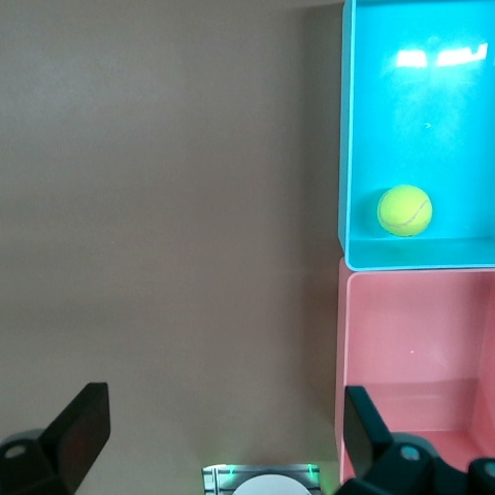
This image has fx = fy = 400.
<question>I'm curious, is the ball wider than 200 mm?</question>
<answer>no</answer>
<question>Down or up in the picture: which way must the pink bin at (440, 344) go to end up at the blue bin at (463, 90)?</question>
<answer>up</answer>
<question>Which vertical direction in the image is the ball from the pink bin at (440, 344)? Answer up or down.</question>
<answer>up</answer>
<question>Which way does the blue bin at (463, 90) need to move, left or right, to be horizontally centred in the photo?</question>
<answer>left</answer>
